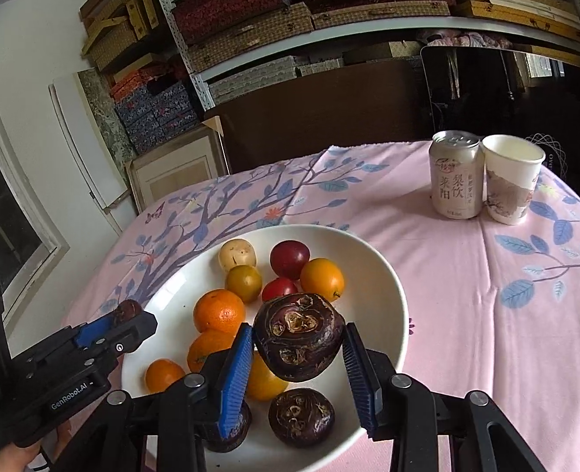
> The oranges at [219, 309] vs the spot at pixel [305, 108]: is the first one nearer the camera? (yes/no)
yes
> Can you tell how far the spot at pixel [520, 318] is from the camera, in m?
It's roughly 0.147 metres from the lens.
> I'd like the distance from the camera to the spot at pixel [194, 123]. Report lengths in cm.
That's 122.0 centimetres.
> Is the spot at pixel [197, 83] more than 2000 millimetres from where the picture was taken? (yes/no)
no
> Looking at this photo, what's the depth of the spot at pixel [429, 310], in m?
Around 0.193 metres.
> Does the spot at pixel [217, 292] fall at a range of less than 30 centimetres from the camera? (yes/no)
yes
